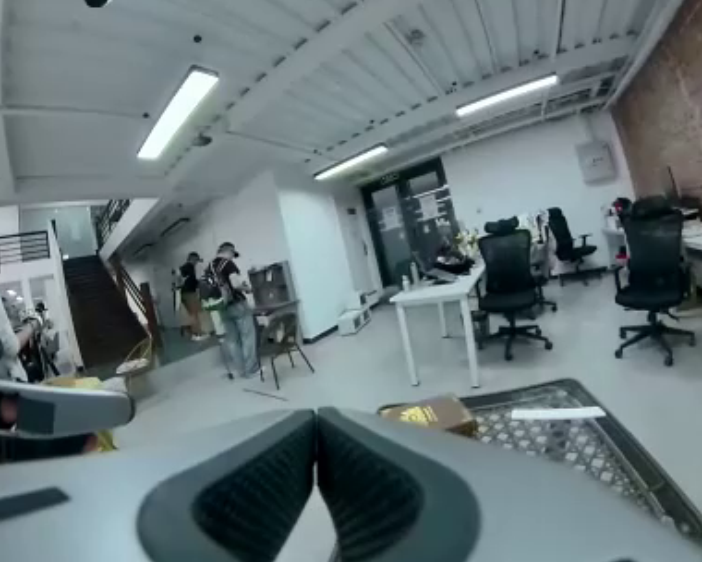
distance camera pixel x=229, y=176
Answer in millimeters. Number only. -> 3908
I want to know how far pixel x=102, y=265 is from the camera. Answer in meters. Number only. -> 5.323
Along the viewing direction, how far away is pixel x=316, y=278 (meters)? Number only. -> 4.210
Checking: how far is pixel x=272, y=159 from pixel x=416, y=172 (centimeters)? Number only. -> 279.7
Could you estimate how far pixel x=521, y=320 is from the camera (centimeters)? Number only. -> 291.9
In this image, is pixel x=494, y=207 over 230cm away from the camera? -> yes
